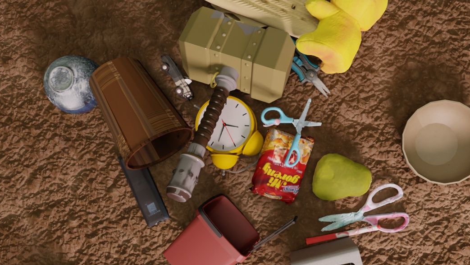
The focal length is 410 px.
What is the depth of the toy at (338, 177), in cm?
76.8
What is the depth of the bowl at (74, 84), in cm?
78.5
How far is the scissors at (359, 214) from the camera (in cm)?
78.6
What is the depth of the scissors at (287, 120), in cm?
73.2
